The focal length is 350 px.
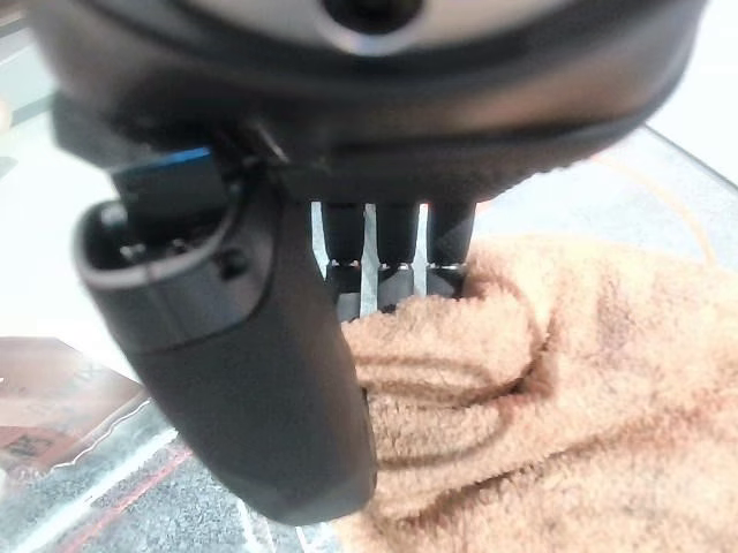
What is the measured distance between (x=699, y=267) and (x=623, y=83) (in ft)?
0.248

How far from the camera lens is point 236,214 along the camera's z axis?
0.049 m

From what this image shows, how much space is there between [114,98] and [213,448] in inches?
2.21

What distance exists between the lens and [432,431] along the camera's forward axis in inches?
3.25

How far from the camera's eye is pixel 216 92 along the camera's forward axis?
0.047 meters

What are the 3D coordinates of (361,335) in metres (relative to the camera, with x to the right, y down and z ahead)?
(-0.001, 0.012, 0.083)

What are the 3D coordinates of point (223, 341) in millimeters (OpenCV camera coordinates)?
(-21, 8, 52)

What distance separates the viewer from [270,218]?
2.08 inches

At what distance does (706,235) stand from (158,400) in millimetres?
251

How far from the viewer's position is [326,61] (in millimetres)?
44

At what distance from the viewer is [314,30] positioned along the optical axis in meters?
0.042

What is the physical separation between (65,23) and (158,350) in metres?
0.042

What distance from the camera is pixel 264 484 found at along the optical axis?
6.6 cm

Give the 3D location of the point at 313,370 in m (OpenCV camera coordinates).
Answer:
(-0.009, 0.015, 0.061)

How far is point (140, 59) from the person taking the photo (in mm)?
44

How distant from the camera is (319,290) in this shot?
0.062m

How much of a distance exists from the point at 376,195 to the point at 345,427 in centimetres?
4.6

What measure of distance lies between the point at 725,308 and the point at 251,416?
119 mm
